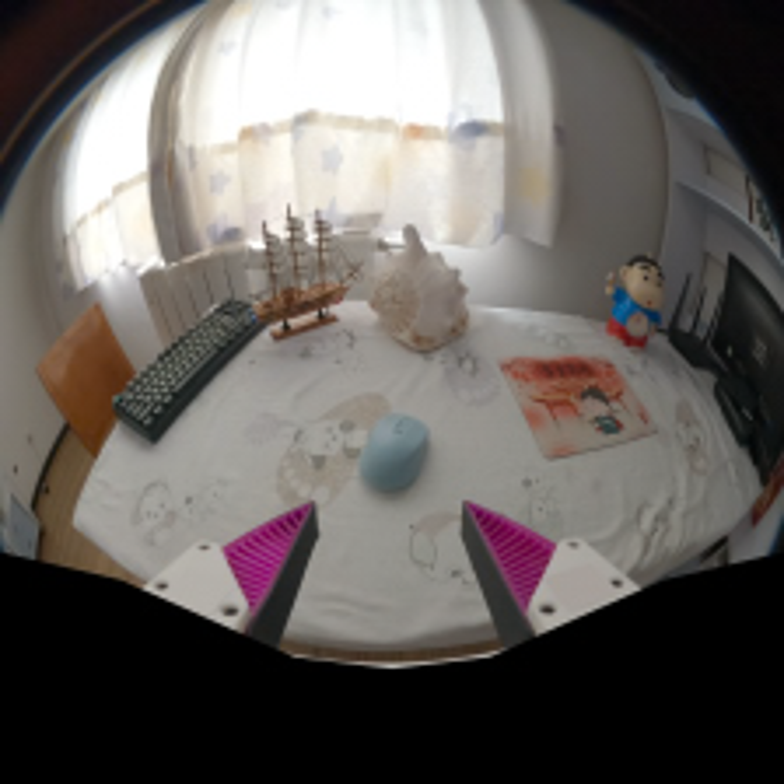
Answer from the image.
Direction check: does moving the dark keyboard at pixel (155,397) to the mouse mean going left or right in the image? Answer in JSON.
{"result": "right"}

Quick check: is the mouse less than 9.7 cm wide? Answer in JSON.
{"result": true}

